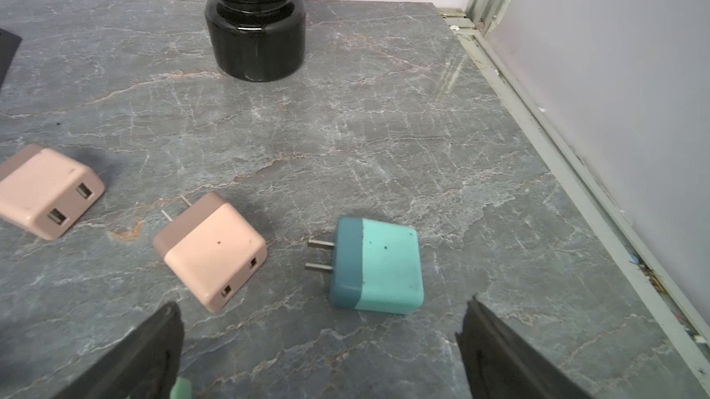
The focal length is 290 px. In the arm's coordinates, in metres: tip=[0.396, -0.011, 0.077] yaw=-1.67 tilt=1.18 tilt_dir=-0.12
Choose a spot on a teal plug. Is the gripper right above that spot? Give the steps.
Teal plug: pixel (376, 272)
Spot straight below the gripper: (311, 359)
Gap right in the image ≈ 0.032 m
Gap up in the image ≈ 0.034 m
Image right, in the arm's axes = (cos(yaw), sin(yaw)) = (cos(-1.67), sin(-1.67)) = (-0.099, -0.995)
Image up, in the arm's axes = (-sin(yaw), cos(yaw)) = (0.995, -0.099)
Move = gap right × image right + gap up × image up = 0.032 × (-0.099, -0.995) + 0.034 × (0.995, -0.099) = (0.031, -0.035) m
Target = tip + move = (0.396, -0.011) + (0.031, -0.035) = (0.427, -0.046) m
Length of the move = √(0.031² + (-0.035)²) = 0.047 m
Lined up (within 0.02 m)? 0.047 ≥ 0.02, so no
